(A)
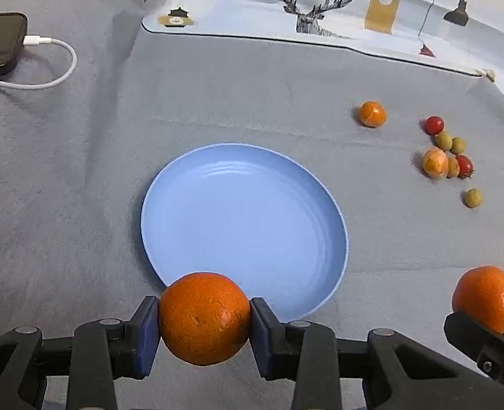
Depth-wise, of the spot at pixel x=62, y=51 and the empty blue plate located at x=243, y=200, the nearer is the spot at pixel x=62, y=51.
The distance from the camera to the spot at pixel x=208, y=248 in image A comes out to 35.1 cm.
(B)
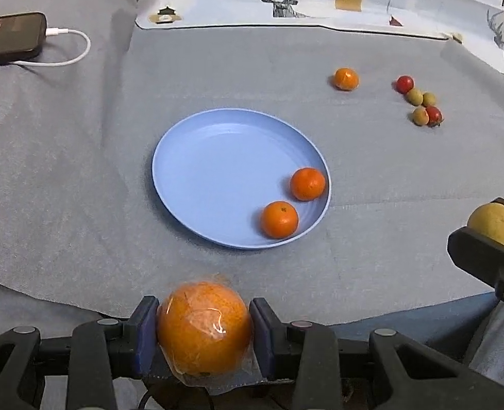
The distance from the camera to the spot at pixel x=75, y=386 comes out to 6.5 cm.
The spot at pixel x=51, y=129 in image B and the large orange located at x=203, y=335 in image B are 27.0 cm apart.
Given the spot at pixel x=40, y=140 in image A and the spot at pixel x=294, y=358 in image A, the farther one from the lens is the spot at pixel x=40, y=140 in image A.
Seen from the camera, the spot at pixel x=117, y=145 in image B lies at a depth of 41.9 cm.
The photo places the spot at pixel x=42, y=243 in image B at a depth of 25.5 cm.
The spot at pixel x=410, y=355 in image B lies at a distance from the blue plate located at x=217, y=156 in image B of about 37.9 cm.
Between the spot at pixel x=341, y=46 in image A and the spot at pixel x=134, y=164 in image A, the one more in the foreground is the spot at pixel x=134, y=164 in image A.
